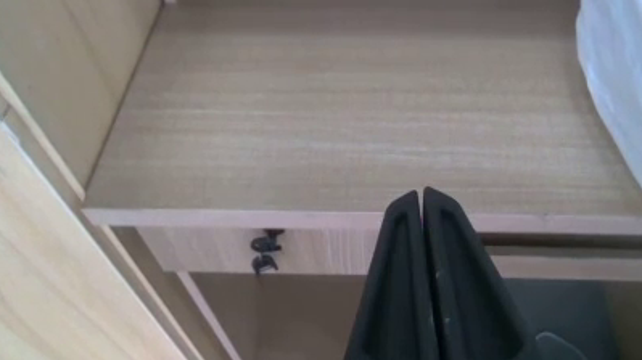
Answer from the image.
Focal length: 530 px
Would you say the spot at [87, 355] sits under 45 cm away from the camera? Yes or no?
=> No.
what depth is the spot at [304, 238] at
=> Approximately 56.7 cm.
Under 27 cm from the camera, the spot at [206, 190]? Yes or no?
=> No.
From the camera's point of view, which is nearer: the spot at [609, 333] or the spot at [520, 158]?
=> The spot at [520, 158].
